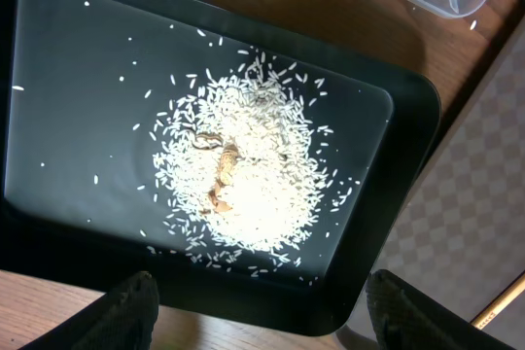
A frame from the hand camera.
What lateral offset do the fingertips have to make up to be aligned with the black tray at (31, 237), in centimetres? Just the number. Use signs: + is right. -16.6
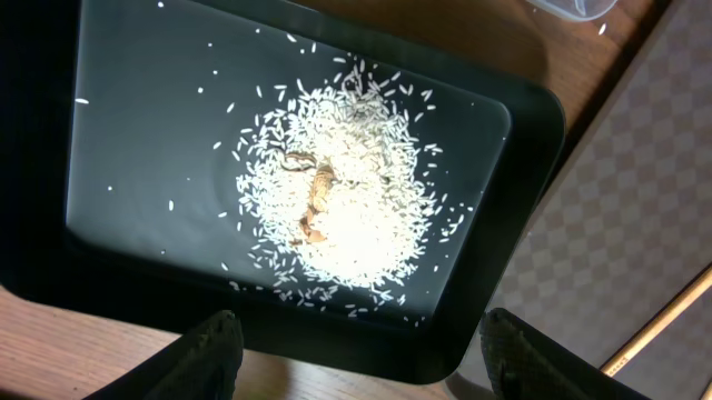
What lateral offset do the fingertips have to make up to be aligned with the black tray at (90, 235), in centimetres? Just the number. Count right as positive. -16.9
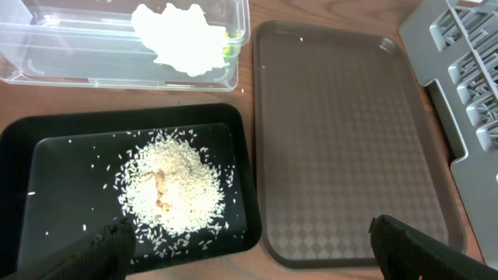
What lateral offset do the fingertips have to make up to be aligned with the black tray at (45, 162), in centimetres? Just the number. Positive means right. -25.0
